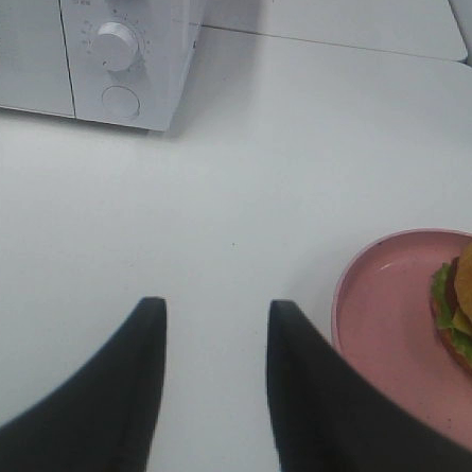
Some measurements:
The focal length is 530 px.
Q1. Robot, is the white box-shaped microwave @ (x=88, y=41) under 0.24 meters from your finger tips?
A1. no

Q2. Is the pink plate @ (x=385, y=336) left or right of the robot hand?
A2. right

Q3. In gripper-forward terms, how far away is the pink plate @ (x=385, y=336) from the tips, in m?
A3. 0.220 meters

